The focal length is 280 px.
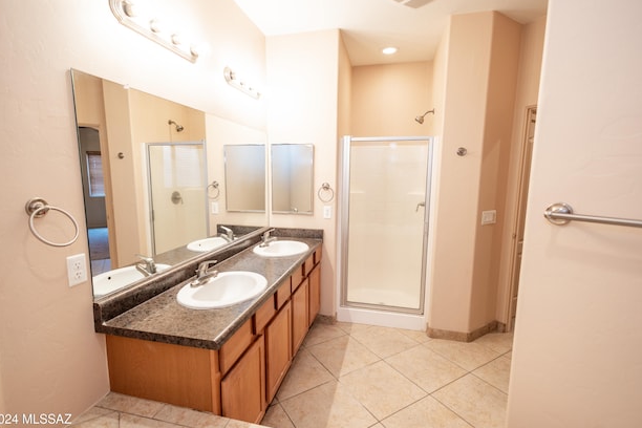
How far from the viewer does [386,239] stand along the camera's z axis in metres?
3.22

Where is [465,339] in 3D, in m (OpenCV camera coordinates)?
(1.33, 1.16, 2.66)

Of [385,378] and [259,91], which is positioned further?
[259,91]

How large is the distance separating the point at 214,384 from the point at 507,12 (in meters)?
3.24

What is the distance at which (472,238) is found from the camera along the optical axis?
2.55 m

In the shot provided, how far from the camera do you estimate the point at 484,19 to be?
2328 mm

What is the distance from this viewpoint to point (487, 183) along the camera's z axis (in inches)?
99.5

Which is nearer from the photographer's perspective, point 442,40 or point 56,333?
point 56,333

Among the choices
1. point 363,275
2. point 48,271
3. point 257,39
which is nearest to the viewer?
point 48,271

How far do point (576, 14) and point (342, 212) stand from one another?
83.2 inches

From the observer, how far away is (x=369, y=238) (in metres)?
3.21

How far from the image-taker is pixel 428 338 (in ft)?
8.94

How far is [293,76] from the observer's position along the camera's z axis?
2.73m

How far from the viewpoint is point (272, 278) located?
5.66 ft

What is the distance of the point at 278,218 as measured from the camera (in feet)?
9.55

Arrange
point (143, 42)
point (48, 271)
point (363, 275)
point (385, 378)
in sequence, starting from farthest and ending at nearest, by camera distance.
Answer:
point (363, 275) > point (385, 378) > point (143, 42) > point (48, 271)

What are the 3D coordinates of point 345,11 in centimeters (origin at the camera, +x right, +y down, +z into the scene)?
(20, -163, 230)

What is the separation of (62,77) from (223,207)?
1.34 meters

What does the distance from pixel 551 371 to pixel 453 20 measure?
253cm

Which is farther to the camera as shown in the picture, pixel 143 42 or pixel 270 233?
pixel 270 233

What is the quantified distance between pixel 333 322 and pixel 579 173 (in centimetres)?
241

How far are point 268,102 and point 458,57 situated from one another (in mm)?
1735

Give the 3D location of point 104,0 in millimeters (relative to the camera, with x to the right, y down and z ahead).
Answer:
(-918, -903, 1193)
